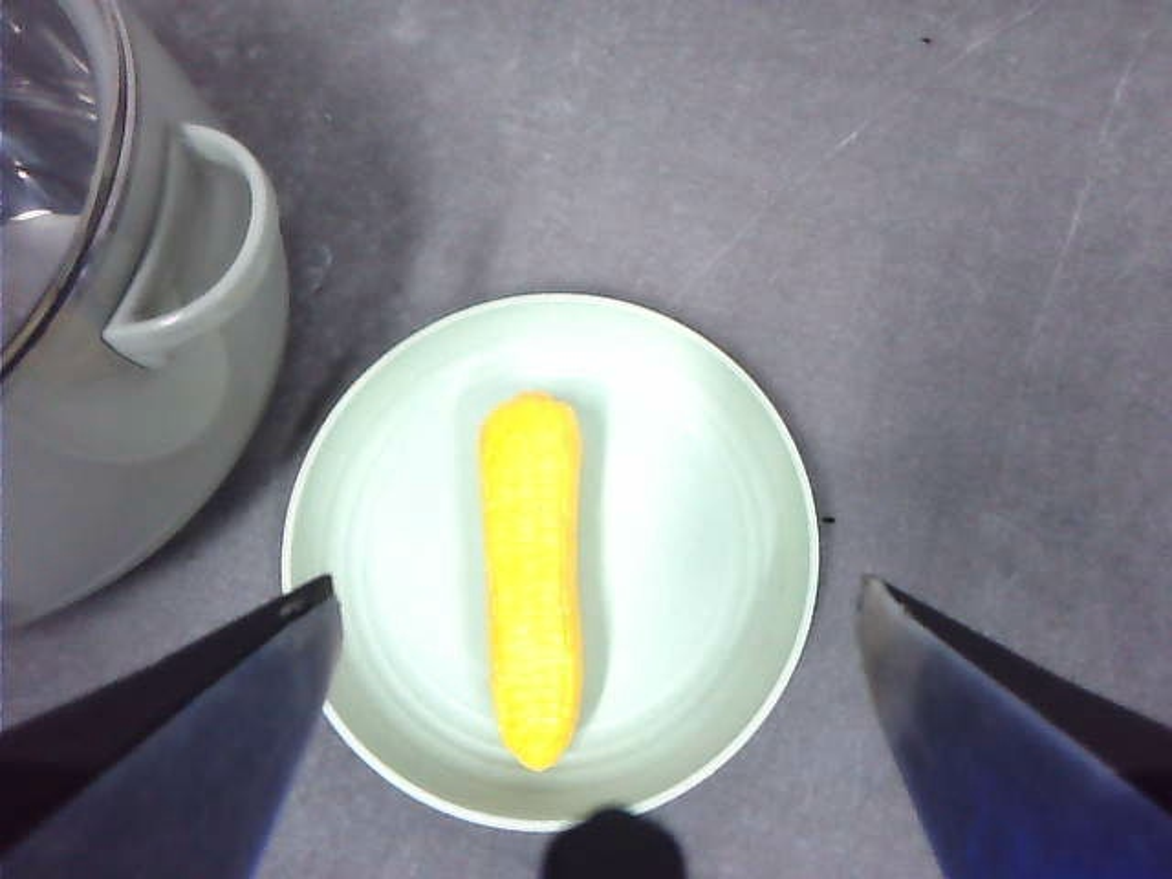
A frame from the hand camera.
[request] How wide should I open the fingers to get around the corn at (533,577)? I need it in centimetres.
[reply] Best guess: 3.3 centimetres.
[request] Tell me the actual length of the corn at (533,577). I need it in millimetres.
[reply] I make the corn at (533,577) about 134 millimetres.
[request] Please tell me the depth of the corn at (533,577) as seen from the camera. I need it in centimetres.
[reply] I'd say 29.1 centimetres.
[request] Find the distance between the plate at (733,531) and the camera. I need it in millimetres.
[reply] Depth: 327 millimetres.
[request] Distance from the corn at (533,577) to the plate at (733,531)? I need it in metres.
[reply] Just about 0.085 metres.
